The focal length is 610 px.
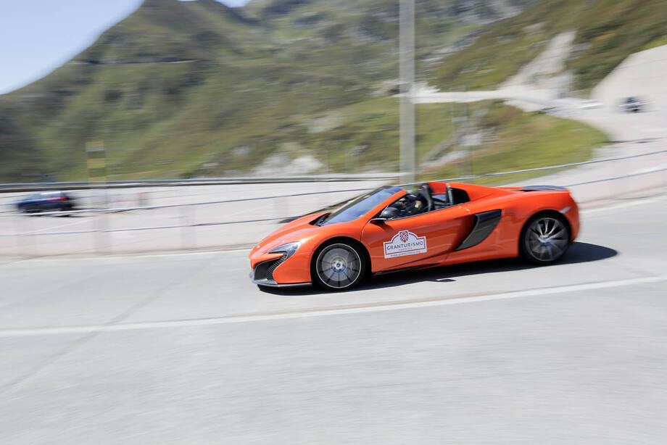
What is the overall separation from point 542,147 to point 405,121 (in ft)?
64.3

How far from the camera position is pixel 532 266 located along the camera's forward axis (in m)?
7.38

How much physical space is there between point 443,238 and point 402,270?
0.59 metres

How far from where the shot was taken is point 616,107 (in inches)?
2063

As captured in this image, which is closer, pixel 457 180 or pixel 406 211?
pixel 406 211

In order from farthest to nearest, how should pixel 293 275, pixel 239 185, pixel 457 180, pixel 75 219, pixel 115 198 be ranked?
pixel 239 185 → pixel 115 198 → pixel 75 219 → pixel 457 180 → pixel 293 275

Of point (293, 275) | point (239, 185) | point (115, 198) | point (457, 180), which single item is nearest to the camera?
point (293, 275)

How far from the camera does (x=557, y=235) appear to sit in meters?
7.30

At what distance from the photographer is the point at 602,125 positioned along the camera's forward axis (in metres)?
31.7

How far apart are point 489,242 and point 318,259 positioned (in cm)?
199

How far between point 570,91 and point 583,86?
1590 mm

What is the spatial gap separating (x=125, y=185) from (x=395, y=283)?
162 feet

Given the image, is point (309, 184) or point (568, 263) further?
point (309, 184)

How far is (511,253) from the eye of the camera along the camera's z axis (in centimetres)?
719

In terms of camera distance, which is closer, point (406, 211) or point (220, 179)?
point (406, 211)

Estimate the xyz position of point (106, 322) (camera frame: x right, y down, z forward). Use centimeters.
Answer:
(-244, 108, 658)

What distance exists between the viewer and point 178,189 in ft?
159

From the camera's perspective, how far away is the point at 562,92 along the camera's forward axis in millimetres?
76875

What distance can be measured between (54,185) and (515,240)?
152ft

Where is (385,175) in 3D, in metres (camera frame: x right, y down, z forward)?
(4.25, -3.89, 50.06)

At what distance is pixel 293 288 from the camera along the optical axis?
739 centimetres

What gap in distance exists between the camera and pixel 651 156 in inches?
667

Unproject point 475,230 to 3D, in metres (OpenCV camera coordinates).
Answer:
(1.64, 0.10, 7.08)
